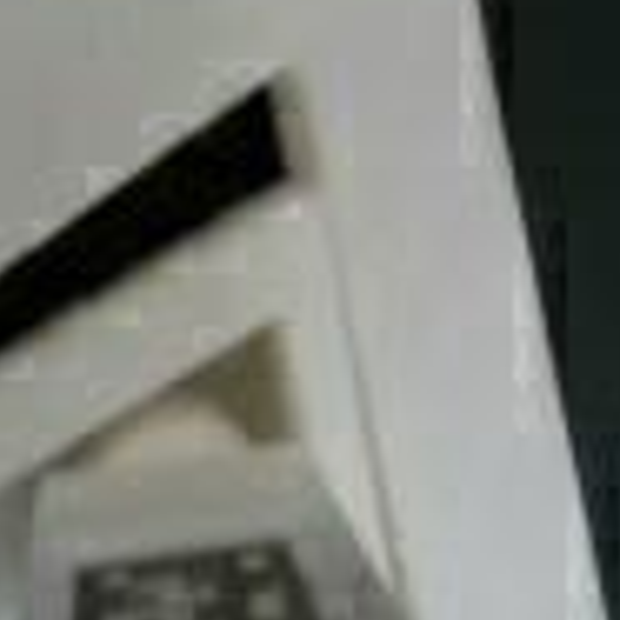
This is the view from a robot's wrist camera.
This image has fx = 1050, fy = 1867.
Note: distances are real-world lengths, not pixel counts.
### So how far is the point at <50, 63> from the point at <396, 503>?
4.8 centimeters

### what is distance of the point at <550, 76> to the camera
15.0 centimeters

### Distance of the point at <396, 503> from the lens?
12.2 centimeters

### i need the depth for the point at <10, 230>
11.2 centimeters

